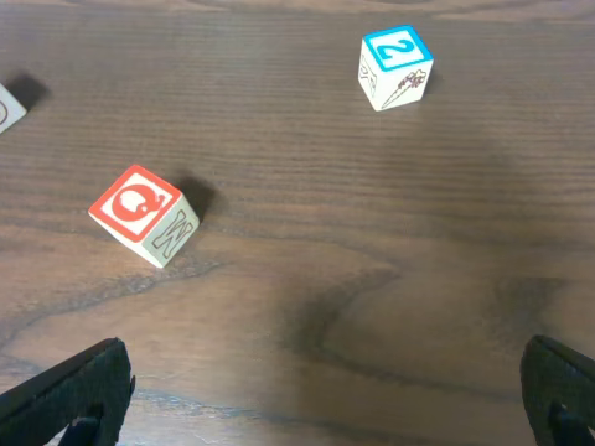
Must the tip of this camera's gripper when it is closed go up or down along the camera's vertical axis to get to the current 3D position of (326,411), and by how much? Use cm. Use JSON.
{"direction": "down", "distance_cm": 4.3}

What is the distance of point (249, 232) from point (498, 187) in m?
0.131

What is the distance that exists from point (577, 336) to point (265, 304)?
14.0cm

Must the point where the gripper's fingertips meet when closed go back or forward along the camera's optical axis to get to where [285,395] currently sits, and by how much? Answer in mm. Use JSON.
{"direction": "forward", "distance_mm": 73}

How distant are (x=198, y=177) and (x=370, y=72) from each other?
0.358 ft

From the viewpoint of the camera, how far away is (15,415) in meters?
0.067

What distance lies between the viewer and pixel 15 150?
230mm

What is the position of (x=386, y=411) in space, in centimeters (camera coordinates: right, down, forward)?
(3.7, 7.8, 16.3)

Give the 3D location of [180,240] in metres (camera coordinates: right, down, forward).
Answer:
(-0.055, 0.009, 0.195)

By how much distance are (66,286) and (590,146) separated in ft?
0.921

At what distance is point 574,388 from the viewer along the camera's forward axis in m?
0.070

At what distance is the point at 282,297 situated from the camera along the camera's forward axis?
0.610 ft

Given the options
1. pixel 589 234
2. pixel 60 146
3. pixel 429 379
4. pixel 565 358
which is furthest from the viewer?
pixel 60 146

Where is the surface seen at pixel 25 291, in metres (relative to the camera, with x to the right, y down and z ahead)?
(-0.127, 0.032, 0.194)

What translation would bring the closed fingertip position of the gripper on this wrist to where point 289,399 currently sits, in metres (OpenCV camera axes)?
(-0.008, 0.039, 0.073)

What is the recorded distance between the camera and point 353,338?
0.176 metres

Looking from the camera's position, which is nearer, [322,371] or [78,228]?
[322,371]

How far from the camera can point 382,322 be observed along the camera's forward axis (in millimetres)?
178

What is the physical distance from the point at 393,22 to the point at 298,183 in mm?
137

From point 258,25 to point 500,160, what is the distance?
0.572 feet

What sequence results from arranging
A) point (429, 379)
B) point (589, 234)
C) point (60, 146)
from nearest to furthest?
point (429, 379) < point (589, 234) < point (60, 146)

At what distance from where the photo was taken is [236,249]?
0.648ft

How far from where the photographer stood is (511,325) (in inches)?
6.87

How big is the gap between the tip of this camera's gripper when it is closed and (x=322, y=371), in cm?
8.2

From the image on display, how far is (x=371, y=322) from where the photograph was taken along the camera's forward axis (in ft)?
0.586

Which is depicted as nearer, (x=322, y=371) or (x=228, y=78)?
(x=322, y=371)

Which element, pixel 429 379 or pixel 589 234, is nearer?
pixel 429 379
